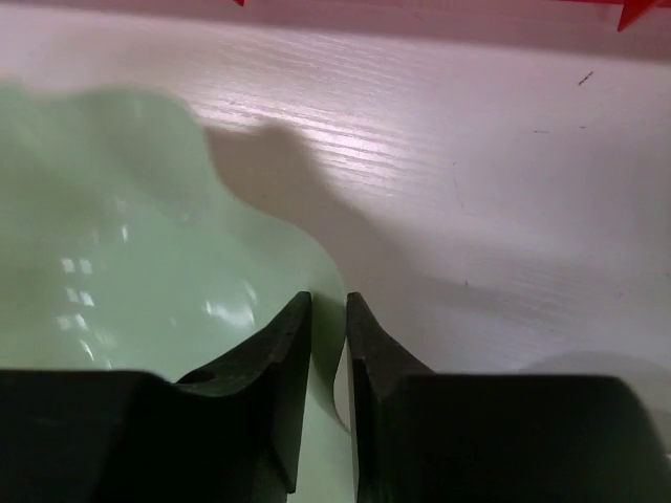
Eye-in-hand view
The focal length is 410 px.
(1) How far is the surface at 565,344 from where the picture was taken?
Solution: I'd estimate 0.171 metres.
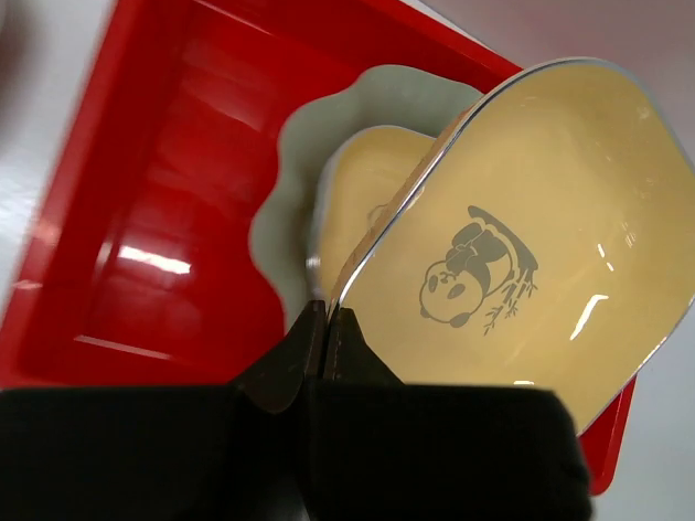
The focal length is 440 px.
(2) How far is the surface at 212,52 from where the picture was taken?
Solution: I'd estimate 0.315 metres.
